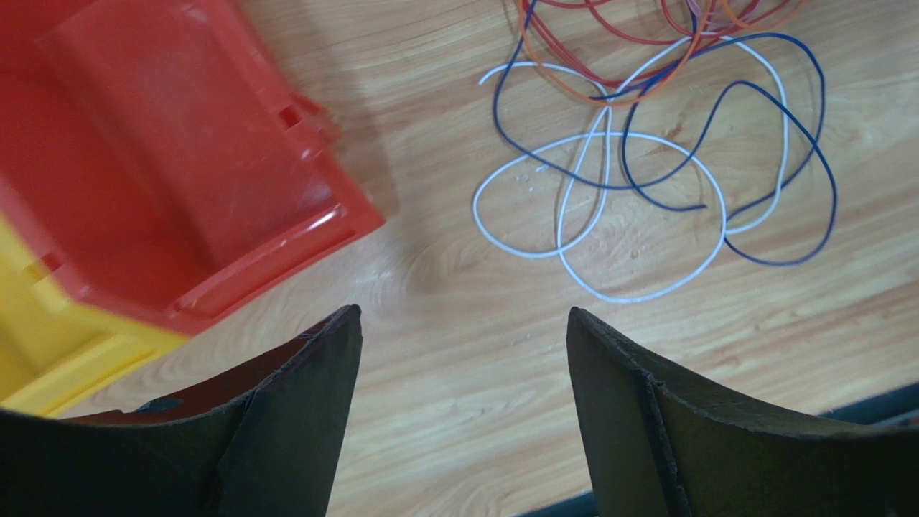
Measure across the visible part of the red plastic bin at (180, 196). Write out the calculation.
Physical size: about 12.0 cm
Edges: (9, 220), (275, 64)
Size in the image = sqrt((275 - 9)^2 + (220 - 64)^2) = 308 px
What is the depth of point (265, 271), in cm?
23.0
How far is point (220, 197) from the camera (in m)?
0.257
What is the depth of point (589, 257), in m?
0.276
